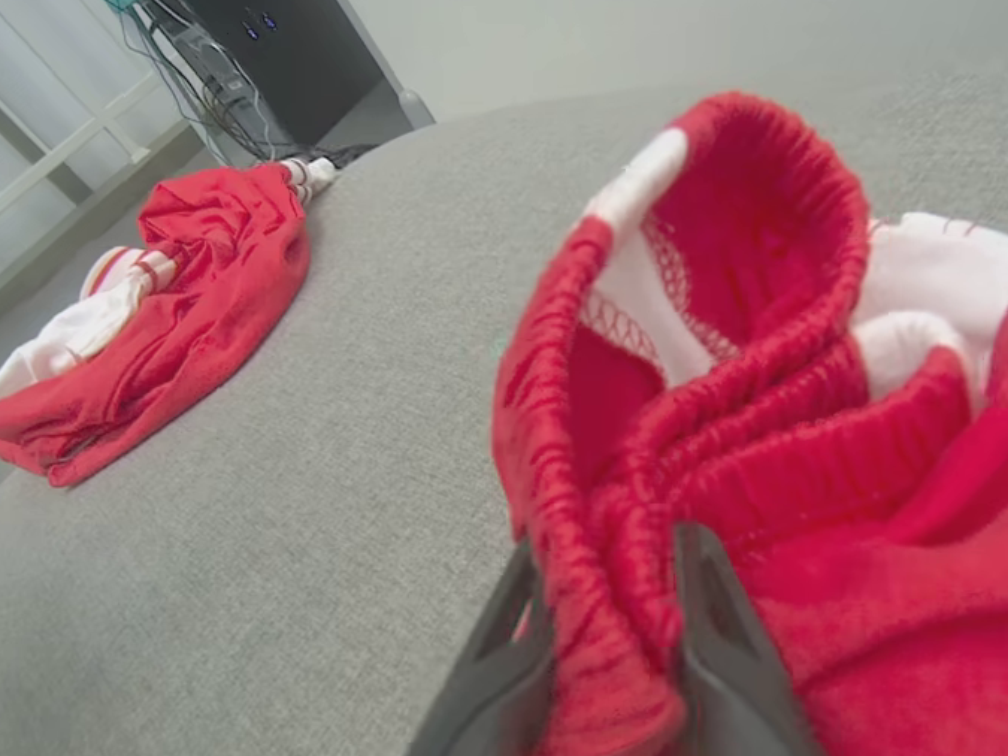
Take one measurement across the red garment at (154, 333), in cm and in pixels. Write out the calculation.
Physical span ≈ 20.3 cm
Opposite edges: (46, 475), (283, 168)
Apparent span = √((283 − 46)² + (475 − 168)²) = 388 px
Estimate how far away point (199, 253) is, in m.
0.348
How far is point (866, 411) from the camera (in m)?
0.104
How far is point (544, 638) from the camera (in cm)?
8.0
